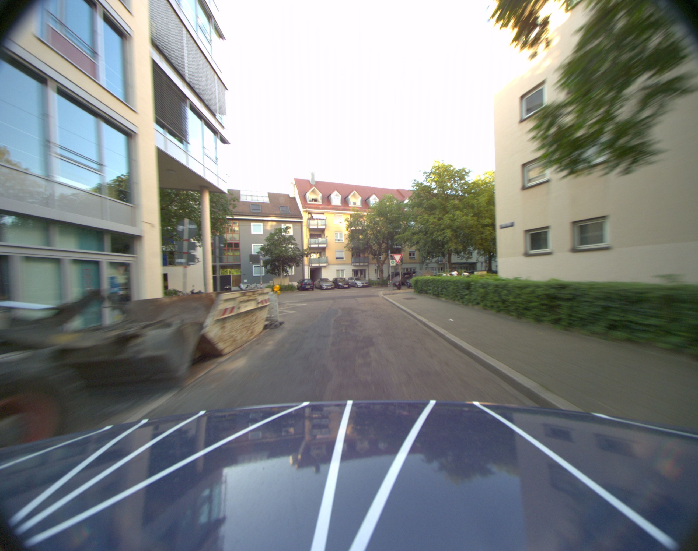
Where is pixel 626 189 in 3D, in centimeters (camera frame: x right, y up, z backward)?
(831, 267, -737)

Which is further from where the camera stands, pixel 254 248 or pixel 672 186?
pixel 254 248

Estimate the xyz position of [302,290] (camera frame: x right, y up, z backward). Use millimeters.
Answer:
(-6041, -1484, -30570)

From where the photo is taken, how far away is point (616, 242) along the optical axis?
759 centimetres

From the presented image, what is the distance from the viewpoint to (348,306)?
12.9m

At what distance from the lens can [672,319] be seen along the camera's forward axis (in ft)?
11.9

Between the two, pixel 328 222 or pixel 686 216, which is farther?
pixel 328 222

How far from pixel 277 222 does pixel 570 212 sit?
106 ft

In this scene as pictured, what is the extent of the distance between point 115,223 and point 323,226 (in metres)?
29.9

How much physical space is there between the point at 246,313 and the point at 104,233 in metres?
4.91

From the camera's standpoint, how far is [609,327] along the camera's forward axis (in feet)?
15.1

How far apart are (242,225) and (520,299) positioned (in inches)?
1320

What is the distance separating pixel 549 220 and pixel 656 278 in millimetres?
3415

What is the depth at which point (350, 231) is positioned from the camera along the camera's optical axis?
3903cm

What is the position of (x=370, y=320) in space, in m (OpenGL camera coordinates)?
(0.74, -1.56, -9.13)

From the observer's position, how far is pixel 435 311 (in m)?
10.1

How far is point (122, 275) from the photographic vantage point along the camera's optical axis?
7.96 m

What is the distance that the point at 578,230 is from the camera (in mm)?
8539

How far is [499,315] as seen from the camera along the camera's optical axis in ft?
26.5

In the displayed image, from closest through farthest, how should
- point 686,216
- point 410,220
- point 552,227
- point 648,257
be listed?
point 686,216, point 648,257, point 552,227, point 410,220

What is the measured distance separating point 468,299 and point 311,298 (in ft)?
38.9

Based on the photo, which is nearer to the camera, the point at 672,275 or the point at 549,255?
the point at 672,275

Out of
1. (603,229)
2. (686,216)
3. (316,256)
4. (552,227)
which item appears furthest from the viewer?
(316,256)
